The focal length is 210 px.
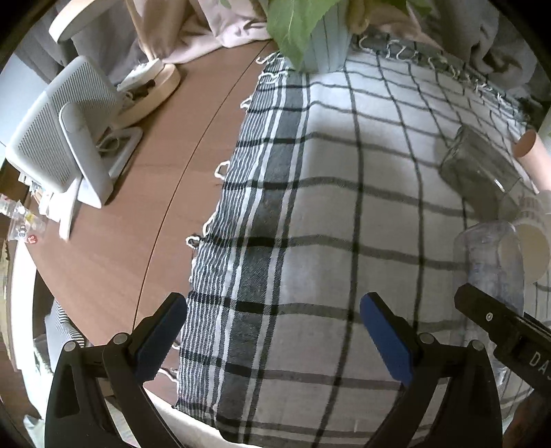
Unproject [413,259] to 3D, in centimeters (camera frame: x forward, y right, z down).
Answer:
(14.4, 11.4, 2.1)

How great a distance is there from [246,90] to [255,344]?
302 millimetres

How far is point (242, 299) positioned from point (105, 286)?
0.178 meters

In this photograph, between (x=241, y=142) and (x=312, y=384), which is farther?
(x=241, y=142)

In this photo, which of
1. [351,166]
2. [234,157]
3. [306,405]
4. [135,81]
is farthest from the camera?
[135,81]

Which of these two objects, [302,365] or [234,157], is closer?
[302,365]

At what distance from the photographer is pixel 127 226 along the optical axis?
8.09 inches

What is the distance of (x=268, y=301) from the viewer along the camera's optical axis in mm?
154

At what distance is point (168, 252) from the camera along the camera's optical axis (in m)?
0.185

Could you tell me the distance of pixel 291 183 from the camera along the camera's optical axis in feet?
0.588

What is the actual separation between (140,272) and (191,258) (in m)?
0.065

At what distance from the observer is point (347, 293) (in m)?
0.146

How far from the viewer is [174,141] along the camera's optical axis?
235 millimetres

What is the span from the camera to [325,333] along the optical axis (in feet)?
0.457

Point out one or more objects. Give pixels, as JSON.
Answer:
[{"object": "clear cup", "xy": [489, 262]}, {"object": "grey glass", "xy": [479, 165]}]

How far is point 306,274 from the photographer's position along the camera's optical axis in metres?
0.155

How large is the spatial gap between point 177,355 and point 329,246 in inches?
6.36

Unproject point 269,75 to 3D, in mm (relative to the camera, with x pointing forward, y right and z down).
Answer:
(245, -6, -230)
